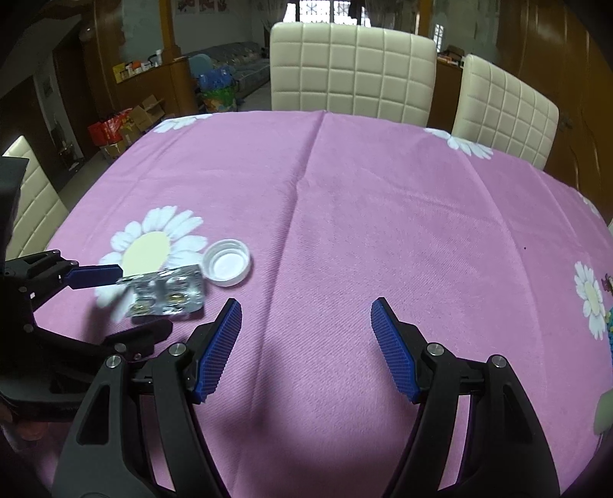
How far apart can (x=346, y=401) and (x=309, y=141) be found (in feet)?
1.02

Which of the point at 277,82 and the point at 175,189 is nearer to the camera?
the point at 175,189

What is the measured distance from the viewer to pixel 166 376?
0.189 feet

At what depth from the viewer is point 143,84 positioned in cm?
141.7

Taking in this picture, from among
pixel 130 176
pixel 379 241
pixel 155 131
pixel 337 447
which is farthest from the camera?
pixel 155 131

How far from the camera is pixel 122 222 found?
221 mm

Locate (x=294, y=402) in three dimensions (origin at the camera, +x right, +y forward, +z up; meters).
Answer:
(-0.007, 0.123, -0.097)

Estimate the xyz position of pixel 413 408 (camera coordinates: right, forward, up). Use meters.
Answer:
(0.070, 0.115, -0.106)

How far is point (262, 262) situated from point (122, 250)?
160 mm

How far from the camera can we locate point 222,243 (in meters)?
0.19

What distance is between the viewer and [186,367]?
68 mm

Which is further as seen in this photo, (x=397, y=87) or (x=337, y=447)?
(x=397, y=87)

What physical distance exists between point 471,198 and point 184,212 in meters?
0.34

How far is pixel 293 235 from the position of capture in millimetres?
205

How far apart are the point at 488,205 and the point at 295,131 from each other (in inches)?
11.72

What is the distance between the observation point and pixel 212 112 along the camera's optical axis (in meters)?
2.06

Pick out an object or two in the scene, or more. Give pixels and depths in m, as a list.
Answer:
- cap (227, 262): 0.183 m
- round table (383, 211): 0.224 m
- blister pack (169, 293): 0.159 m

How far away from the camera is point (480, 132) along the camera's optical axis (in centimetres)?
42.8
